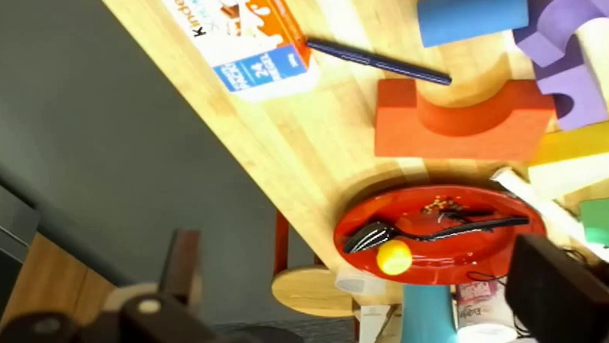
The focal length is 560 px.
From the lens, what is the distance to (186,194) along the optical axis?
253.7 centimetres

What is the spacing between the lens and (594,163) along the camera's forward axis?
57.4 cm

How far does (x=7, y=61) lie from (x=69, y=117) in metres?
0.312

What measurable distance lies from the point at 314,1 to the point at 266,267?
8.767ft

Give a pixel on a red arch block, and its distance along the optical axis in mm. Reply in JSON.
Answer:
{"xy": [463, 131], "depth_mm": 554}

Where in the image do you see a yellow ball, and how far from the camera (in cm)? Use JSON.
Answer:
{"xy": [394, 257], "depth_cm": 74.9}

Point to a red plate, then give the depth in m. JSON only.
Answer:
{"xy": [450, 252], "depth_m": 0.792}

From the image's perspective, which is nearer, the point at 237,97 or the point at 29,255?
the point at 237,97

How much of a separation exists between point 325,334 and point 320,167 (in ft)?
10.386

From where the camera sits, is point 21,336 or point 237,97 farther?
point 237,97

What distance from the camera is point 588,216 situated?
0.685 m

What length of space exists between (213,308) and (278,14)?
3.403m

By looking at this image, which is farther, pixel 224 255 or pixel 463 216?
pixel 224 255

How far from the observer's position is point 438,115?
0.562m

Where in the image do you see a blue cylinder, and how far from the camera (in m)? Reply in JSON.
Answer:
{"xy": [473, 10], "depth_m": 0.439}

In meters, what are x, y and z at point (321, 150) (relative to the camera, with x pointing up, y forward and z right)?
(0.023, 0.639, 0.018)

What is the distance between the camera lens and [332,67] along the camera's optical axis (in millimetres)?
535

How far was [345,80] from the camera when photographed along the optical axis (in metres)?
0.547

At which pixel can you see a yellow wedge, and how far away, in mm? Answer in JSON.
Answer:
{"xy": [606, 143], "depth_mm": 568}

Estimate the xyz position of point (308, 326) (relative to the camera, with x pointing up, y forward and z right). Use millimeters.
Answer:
(-999, 3605, 21)

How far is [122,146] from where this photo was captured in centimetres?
230.0

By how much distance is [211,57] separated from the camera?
1.633ft

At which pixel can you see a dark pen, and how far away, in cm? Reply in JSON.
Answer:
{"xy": [379, 62], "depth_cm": 51.4}
